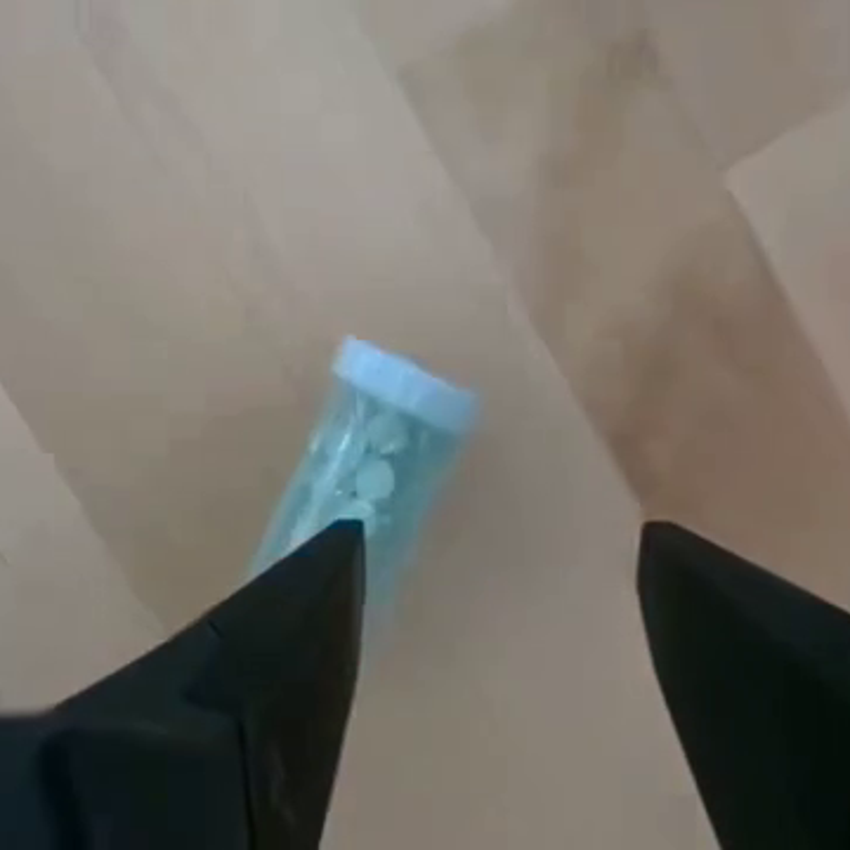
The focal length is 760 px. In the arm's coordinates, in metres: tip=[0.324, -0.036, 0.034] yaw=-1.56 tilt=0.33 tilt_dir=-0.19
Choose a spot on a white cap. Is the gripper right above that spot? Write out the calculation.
White cap: at (402, 386)
Going straight down, the gripper lands at: (471, 508)
Gap right in the image ~ -0.015 m
Gap up in the image ~ 0.024 m
Image right, in the arm's axes = (cos(yaw), sin(yaw)) = (cos(-1.56), sin(-1.56)) = (0.011, -1.000)
Image up, in the arm's axes = (-sin(yaw), cos(yaw)) = (1.000, 0.011)
Move = gap right * image right + gap up * image up = -0.015 * (0.011, -1.000) + 0.024 * (1.000, 0.011) = (0.024, 0.015) m
Target = tip + move = (0.324, -0.036) + (0.024, 0.015) = (0.348, -0.021) m
Distance to move = sqrt(0.024**2 + 0.015**2) = 0.028 m
Lined up (within 0.02 m)? 0.028 >= 0.02, so no
